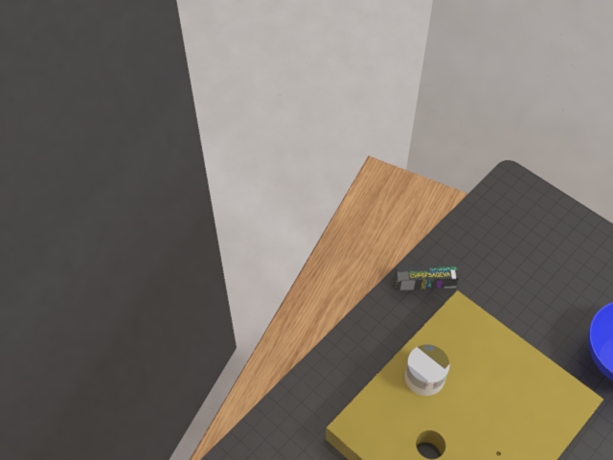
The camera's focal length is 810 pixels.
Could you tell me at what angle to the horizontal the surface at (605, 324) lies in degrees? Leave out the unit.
60
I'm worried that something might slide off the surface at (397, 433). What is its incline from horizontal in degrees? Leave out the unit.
0
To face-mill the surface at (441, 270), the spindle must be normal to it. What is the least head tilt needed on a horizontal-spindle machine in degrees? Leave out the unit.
90
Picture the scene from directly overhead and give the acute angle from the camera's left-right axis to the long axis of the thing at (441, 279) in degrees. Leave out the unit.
3
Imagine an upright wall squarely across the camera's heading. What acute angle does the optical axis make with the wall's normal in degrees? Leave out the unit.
56
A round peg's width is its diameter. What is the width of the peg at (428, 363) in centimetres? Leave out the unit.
4.1
